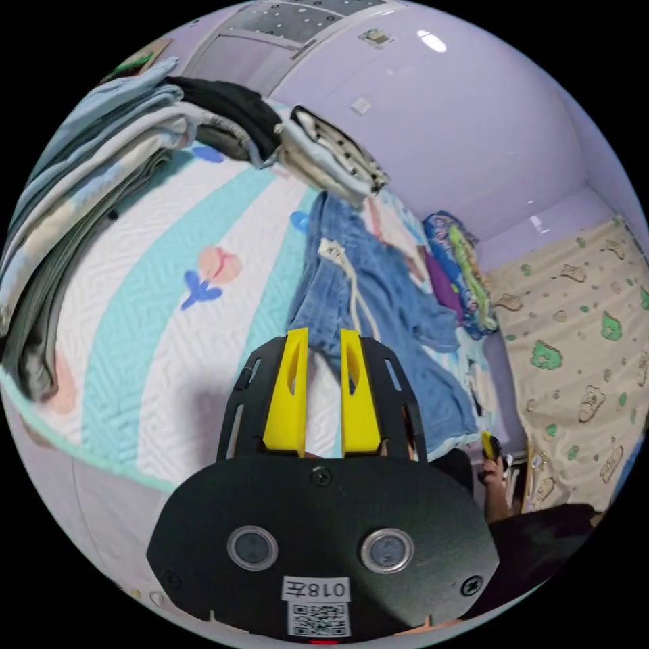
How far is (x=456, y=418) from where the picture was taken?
0.644 meters

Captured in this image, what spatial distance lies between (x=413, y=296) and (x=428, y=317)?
0.156 metres

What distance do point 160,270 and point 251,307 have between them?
0.432 feet

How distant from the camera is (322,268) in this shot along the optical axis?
0.357 meters

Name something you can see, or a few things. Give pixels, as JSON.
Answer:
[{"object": "white drawstring", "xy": [355, 297]}, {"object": "jeans", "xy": [378, 291]}]

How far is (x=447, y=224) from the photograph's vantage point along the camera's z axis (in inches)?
59.37

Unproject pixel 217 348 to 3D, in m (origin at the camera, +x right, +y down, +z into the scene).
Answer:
(-0.127, 0.021, 0.199)

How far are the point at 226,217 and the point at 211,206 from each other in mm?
35

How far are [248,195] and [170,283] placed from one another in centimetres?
27.2

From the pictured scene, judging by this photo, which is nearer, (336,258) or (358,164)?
(336,258)

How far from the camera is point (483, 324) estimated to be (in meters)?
1.312

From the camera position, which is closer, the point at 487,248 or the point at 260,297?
the point at 260,297

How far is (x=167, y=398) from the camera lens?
149 mm

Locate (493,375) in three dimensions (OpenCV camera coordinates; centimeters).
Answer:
(154.4, 41.8, 132.4)

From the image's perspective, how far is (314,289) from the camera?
0.324m

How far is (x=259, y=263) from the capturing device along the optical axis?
0.932ft

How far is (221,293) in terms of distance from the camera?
22.2 centimetres

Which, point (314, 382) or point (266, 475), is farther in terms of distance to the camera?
point (314, 382)
